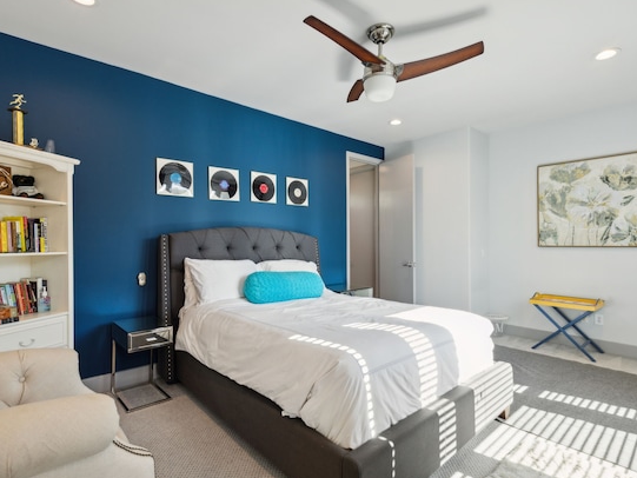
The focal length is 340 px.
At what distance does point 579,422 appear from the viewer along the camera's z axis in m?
2.28

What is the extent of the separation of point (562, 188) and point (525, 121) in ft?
2.98

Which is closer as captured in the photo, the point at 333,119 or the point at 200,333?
the point at 200,333

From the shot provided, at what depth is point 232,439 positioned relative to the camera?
2.13m

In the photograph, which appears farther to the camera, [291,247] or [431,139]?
[431,139]

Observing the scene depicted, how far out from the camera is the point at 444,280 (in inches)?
174

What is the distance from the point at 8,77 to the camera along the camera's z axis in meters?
2.39

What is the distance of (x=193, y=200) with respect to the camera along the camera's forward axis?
10.8 ft

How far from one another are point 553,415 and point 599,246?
2.31 metres

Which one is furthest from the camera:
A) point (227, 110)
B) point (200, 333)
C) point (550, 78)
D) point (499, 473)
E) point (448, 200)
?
point (448, 200)

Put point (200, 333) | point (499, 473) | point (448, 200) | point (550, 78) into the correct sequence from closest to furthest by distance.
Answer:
point (499, 473)
point (200, 333)
point (550, 78)
point (448, 200)

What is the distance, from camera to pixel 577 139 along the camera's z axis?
3895 mm

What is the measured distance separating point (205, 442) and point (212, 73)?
2.77 m

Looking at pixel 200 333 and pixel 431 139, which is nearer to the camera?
pixel 200 333

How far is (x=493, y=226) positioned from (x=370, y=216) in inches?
74.0

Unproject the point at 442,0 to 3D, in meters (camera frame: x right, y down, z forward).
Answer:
(0.72, -1.39, 1.99)

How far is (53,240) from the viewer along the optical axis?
7.97ft

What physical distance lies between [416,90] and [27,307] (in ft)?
11.5

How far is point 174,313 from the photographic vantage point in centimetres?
296

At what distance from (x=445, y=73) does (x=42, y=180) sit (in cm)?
321

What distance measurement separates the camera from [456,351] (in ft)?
6.51

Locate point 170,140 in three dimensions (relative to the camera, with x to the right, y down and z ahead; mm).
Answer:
(-1352, -898, 3140)

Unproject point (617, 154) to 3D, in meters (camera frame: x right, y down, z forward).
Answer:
(3.18, -0.90, 3.64)
